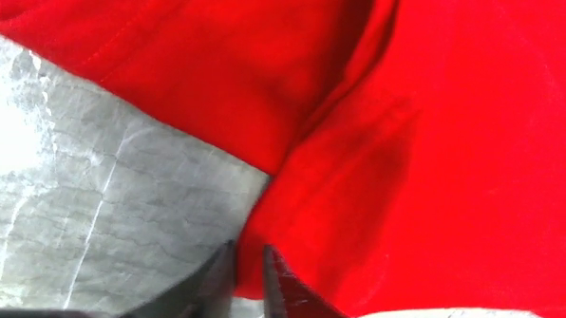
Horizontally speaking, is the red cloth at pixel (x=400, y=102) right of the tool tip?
yes
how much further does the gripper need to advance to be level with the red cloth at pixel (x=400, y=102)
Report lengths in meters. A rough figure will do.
0.04m
